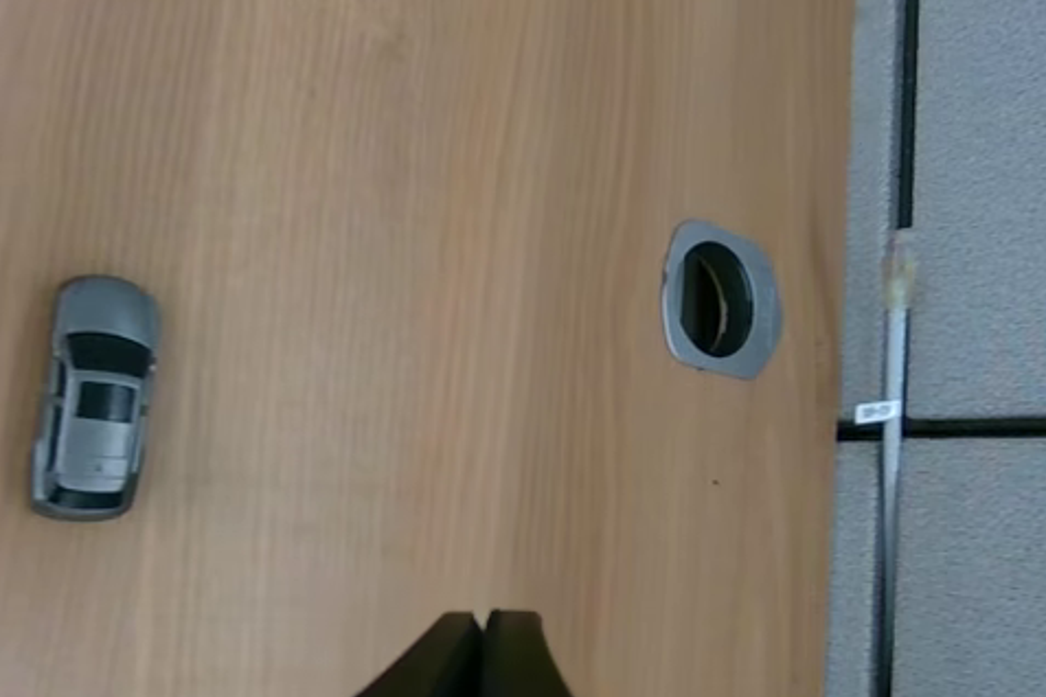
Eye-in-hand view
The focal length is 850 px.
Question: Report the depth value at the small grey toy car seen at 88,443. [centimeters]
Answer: The small grey toy car seen at 88,443 sits about 22.3 centimeters away.

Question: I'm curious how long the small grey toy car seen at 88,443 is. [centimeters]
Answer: About 6.7 centimeters, I think.

